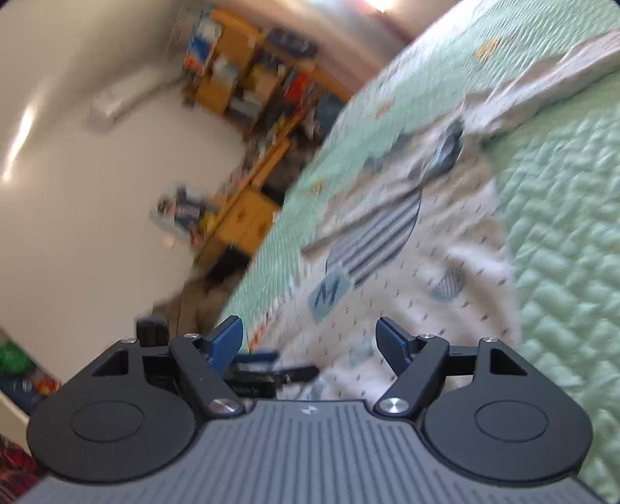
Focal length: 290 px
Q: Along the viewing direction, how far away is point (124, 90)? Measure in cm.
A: 192.4 centimeters
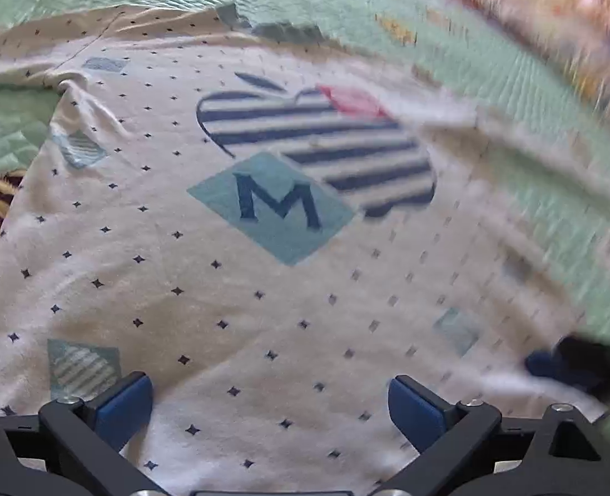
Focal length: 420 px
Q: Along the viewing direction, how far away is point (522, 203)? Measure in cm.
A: 34.5 centimeters
